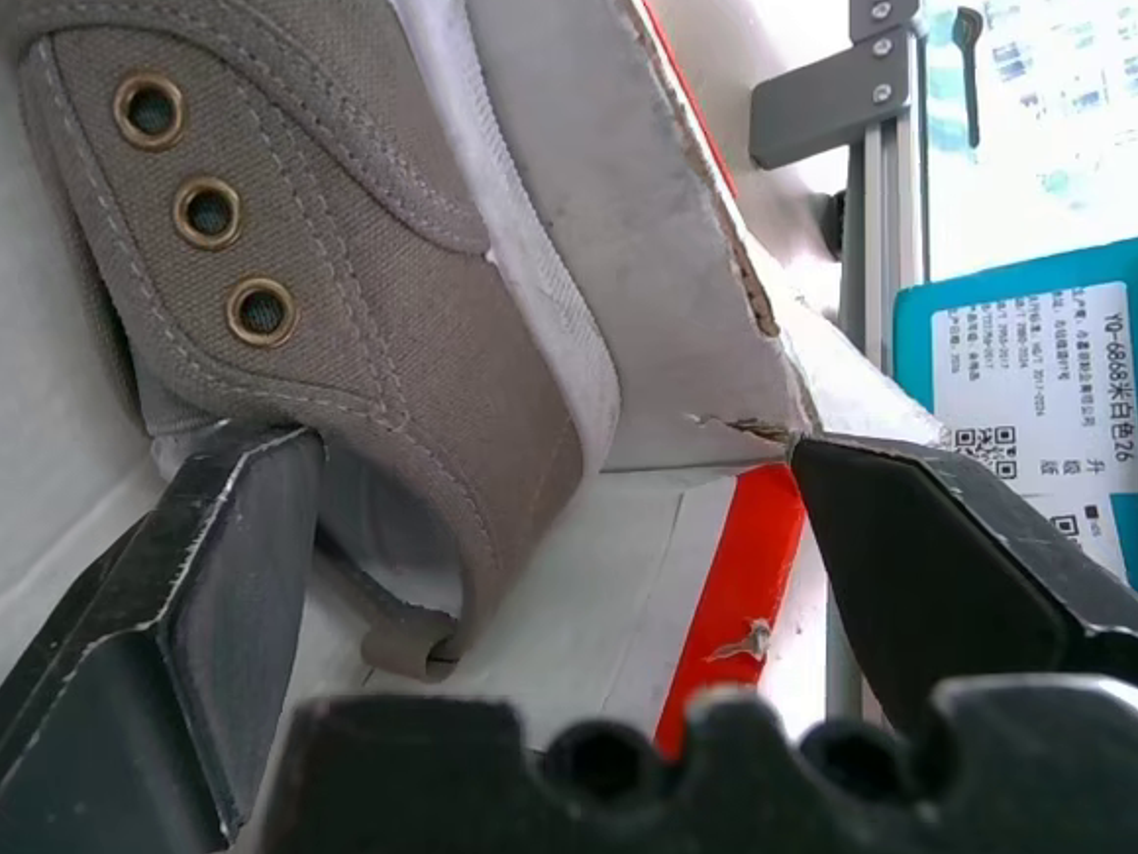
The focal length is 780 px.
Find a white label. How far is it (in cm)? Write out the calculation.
Position in the image: (1034, 383)
Edge pixels: (1028, 297), (1042, 493)
Size in pixels = √((1042 - 1028)² + (493 - 297)²) = 196 px
True size ≈ 5.1 cm
Distance from the camera = focal length · true size / size in pixels = 780 · 5.1 / 196 = 20.3 cm
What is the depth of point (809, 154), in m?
0.297
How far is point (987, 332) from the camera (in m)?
0.201
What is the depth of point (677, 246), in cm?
12.0
